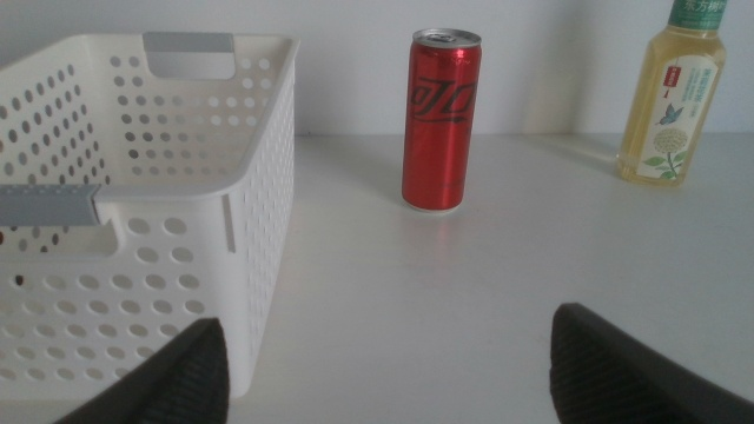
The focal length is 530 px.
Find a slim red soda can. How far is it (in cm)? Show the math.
Location: (442, 121)
Opposite edges: (428, 210), (448, 28)
Span in the image = √((448 - 428)² + (210 - 28)²) = 183 px
Actual span ≈ 15.1 cm
Distance from the camera = focal length · actual span / span in the image = 530 · 15.1 / 183 = 43.7 cm
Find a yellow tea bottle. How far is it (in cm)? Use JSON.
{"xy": [678, 99], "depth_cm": 48.0}
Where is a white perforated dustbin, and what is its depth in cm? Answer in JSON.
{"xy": [131, 212], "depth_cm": 21.8}
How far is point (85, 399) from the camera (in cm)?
28.7
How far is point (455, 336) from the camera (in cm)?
34.3
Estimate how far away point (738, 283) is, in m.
0.396
